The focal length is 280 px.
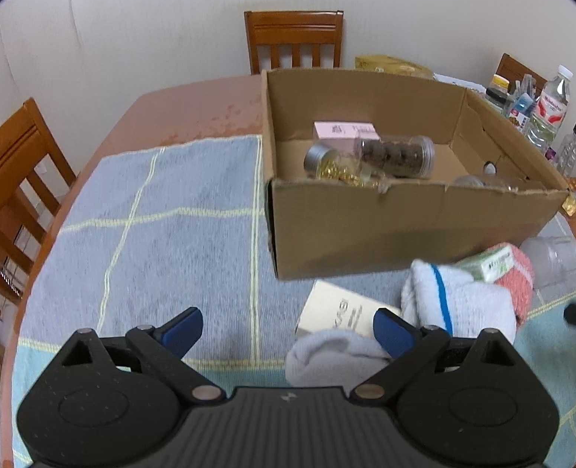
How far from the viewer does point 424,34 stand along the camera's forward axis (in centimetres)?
89.7

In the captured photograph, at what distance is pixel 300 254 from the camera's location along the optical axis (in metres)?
0.199

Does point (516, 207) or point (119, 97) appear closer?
point (516, 207)

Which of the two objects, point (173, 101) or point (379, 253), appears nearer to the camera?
point (379, 253)

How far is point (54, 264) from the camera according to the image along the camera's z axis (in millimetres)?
235

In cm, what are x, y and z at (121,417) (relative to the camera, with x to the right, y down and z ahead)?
(-3.7, 4.0, 4.3)

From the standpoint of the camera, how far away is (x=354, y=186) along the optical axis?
147 mm

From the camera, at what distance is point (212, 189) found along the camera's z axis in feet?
0.989

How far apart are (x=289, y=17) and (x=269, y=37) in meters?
0.117

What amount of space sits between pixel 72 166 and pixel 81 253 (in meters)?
1.484

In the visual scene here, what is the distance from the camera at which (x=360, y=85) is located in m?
0.303

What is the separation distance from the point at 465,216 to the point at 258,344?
0.179 metres

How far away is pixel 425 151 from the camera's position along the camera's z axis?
28.3cm

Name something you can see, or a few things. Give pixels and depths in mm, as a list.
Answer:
- checked cloth (161, 233): 262 mm

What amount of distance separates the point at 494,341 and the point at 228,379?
0.169 m

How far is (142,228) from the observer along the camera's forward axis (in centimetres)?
26.8

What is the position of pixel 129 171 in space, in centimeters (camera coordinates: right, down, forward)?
(-22.1, -9.0, 33.7)

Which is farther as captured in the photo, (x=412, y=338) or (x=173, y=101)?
(x=173, y=101)
